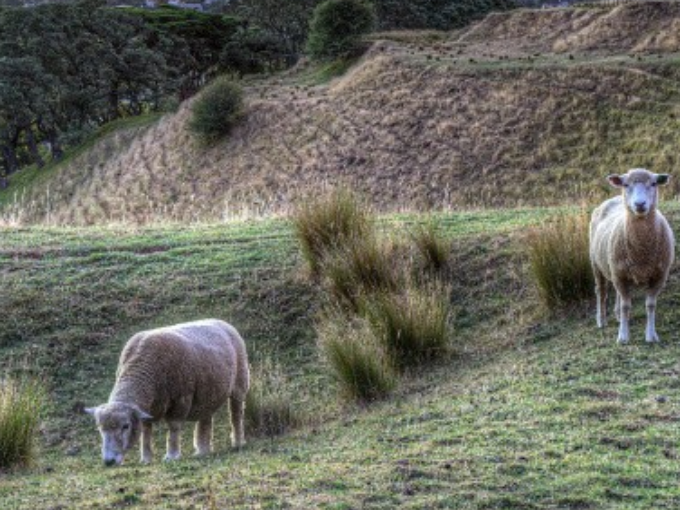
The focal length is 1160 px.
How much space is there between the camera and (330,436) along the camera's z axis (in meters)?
9.23

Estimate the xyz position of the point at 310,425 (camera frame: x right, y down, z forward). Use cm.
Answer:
(-26, 146, 1009)

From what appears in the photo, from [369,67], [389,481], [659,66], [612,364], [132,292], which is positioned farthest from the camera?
[369,67]

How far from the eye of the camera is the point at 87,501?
723cm

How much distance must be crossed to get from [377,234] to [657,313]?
4170mm

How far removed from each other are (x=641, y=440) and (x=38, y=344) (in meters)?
7.44

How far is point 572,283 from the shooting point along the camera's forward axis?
1262 centimetres

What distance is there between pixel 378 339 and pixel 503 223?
5218mm

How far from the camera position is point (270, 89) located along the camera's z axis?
6047 cm

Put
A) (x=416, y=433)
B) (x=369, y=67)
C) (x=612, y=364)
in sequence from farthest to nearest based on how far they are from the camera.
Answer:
(x=369, y=67)
(x=612, y=364)
(x=416, y=433)

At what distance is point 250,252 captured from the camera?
15.7 meters

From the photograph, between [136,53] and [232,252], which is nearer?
[232,252]

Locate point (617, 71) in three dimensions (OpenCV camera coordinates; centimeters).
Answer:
(1085, -724, 4666)

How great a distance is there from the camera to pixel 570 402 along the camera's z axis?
9258 millimetres

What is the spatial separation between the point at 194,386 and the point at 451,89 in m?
41.5

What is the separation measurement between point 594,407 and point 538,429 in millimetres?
718

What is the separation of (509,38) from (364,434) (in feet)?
172

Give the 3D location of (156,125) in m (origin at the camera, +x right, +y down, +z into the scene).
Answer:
(-9.74, -6.86, 60.88)

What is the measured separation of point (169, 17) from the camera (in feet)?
235

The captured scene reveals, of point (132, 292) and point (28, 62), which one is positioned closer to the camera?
point (132, 292)

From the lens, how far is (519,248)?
1411 cm

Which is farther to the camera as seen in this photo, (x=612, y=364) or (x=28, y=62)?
(x=28, y=62)

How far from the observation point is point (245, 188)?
159 feet
